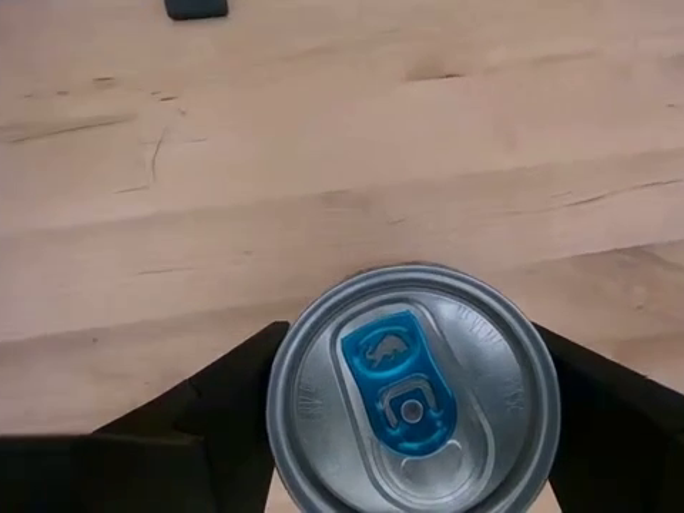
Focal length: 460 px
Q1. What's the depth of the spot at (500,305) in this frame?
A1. 0.08 m.

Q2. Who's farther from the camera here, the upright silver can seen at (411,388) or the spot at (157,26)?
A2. The spot at (157,26).

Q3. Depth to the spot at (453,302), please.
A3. 0.08 m.

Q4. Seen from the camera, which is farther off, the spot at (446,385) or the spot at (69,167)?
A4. The spot at (69,167).

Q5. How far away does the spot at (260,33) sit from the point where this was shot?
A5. 0.20 m.

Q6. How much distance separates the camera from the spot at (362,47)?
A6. 0.21 m.

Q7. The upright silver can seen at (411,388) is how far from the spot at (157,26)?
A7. 0.20 m.

